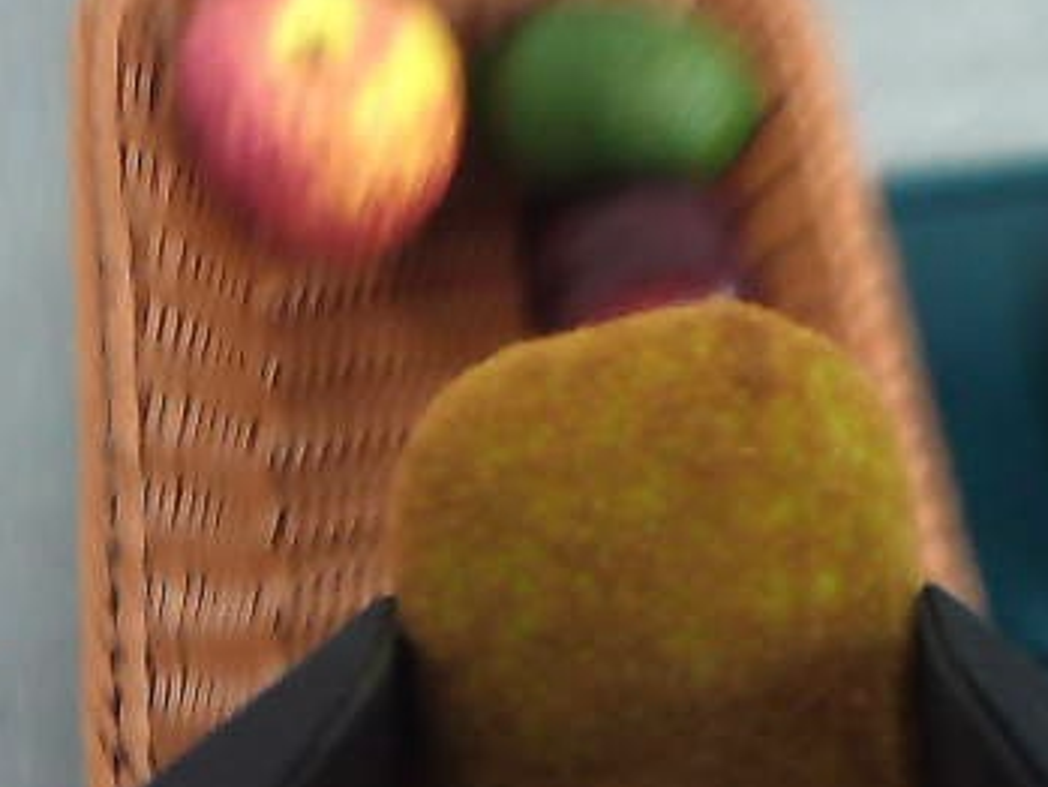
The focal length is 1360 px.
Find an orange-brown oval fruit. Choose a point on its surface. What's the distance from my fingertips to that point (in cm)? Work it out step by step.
Where the fingertips would meet: at (677, 632), depth ~ 12.3 cm
Orange-brown oval fruit: at (653, 542), depth ~ 10.9 cm
Forward = object depth - fingertip depth = 10.9 - 12.3 = -1.4 cm
Right of the fingertips ~ -0.2 cm
Down from the fingertips ~ -1.1 cm
Straight-line distance = sqrt(forward**2 + right**2 + down**2) = sqrt((-1.4)**2 + (-0.2)**2 + (-1.1)**2) = 1.8 cm
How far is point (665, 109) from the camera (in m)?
0.35
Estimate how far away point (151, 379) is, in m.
0.33
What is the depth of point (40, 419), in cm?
37.0
